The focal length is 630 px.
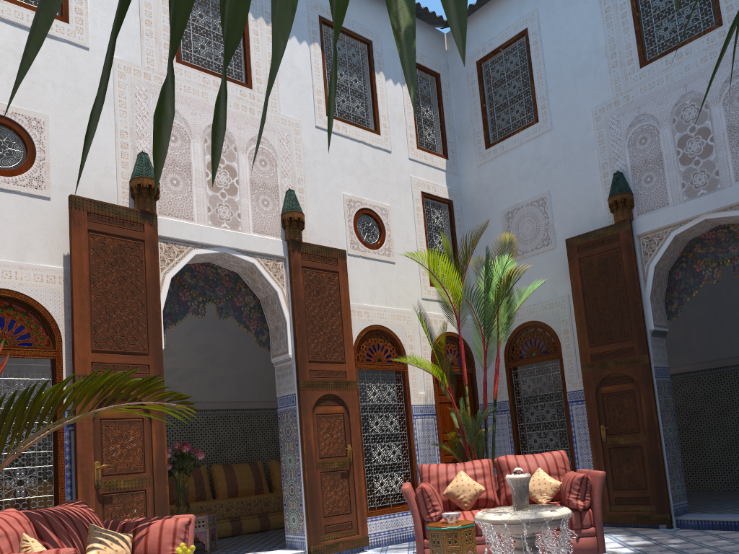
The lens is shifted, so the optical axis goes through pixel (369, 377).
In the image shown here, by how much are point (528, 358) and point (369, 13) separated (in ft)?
12.1

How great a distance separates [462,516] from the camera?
4.27m

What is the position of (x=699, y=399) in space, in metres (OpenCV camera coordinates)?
(3.67, 0.25, 7.02)

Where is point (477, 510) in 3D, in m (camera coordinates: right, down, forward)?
(0.76, 0.94, 4.44)

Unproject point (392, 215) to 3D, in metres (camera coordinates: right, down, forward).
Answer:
(0.21, -1.52, 5.95)

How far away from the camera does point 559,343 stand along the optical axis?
5.77 m

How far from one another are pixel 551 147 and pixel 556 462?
306 cm

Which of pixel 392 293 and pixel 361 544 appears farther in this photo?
pixel 392 293

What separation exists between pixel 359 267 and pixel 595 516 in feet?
9.32

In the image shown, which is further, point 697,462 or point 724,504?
point 697,462

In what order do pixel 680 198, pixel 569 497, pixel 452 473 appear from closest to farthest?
pixel 569 497
pixel 452 473
pixel 680 198

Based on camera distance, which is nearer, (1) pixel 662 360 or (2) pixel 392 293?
(1) pixel 662 360

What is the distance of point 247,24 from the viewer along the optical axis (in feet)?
16.9

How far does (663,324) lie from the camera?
5.25 meters

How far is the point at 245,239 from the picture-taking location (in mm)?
4828

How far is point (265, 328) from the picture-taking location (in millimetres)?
5177

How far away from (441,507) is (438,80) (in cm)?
474

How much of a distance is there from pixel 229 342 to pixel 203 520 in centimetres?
265

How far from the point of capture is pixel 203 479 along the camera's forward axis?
21.5 feet

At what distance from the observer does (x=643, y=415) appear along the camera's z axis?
5095 millimetres

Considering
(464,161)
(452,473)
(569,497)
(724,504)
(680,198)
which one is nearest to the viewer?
(569,497)

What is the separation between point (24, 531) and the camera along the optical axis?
2552 millimetres

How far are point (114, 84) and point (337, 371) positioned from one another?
2599 mm
